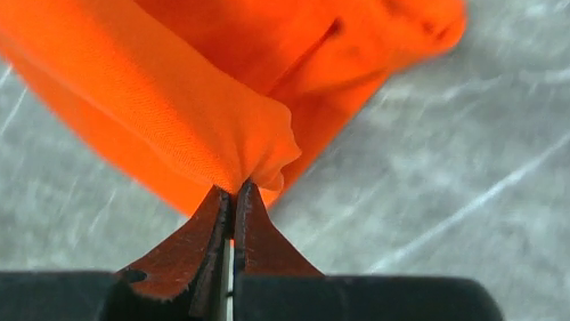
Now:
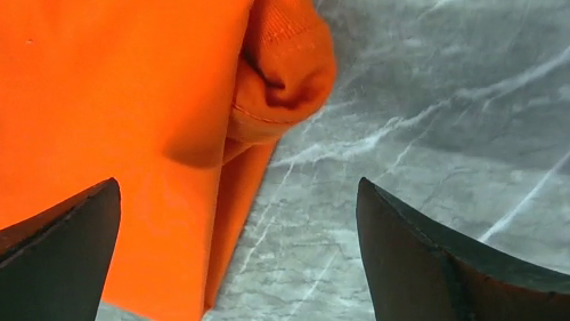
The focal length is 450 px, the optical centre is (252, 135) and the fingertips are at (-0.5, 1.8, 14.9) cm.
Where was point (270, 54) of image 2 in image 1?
[429, 5]
